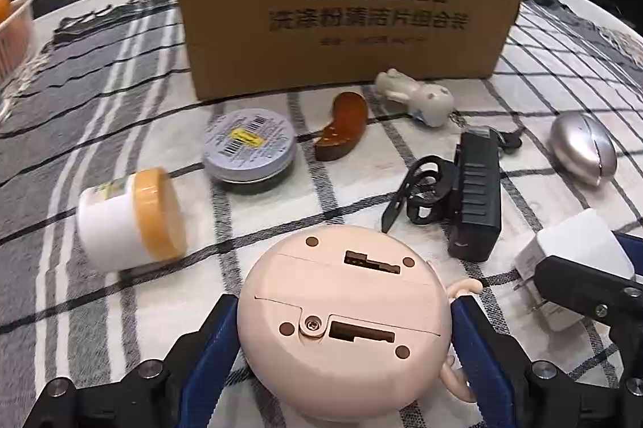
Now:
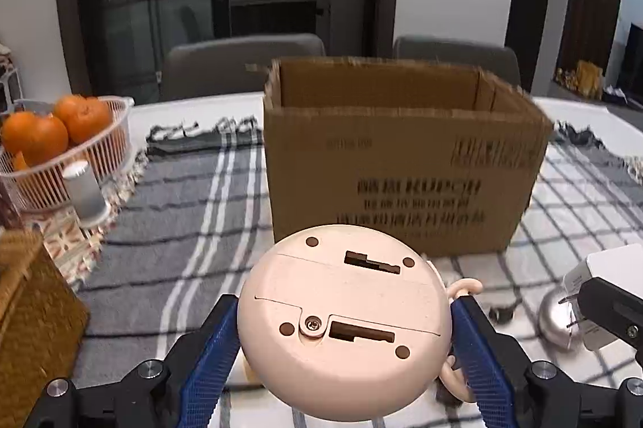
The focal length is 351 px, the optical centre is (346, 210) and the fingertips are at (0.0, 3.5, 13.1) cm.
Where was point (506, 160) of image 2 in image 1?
out of view
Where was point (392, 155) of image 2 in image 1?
out of view
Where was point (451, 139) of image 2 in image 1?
out of view
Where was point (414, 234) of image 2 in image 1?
[378, 38]
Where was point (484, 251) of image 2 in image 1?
[466, 75]
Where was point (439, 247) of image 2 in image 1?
[411, 63]
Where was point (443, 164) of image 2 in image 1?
out of view
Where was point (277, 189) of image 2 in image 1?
out of view
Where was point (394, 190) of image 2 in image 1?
out of view
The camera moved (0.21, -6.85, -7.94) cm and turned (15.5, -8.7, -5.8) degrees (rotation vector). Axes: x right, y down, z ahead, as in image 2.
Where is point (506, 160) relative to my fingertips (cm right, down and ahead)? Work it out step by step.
Match in image 1: out of view, so can't triangulate
Depth by eye ≈ 25.7 cm
Right of the camera ≈ 12.7 cm
Down from the camera ≈ -4.0 cm
From the fingertips = (right, down, depth) - fingertips = (12.7, -4.0, 25.7) - (0.0, 3.5, 13.1) = (12.7, -7.5, 12.6) cm
Between the fingers? no
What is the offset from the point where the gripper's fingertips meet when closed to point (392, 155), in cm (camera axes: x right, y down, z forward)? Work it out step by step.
Match in image 1: out of view, so can't triangulate
Depth by eye ≈ 24.6 cm
Right of the camera ≈ 3.3 cm
Down from the camera ≈ -4.0 cm
From the fingertips = (right, down, depth) - fingertips = (3.3, -4.0, 24.6) - (0.0, 3.5, 13.1) = (3.3, -7.5, 11.5) cm
Between the fingers? no
